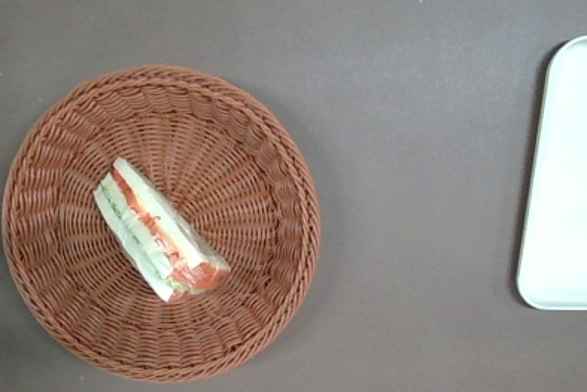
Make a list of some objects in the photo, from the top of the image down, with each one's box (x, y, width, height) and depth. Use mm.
1. brown wicker basket: [3, 66, 317, 316]; 551 mm
2. wrapped sandwich: [94, 158, 135, 145]; 475 mm

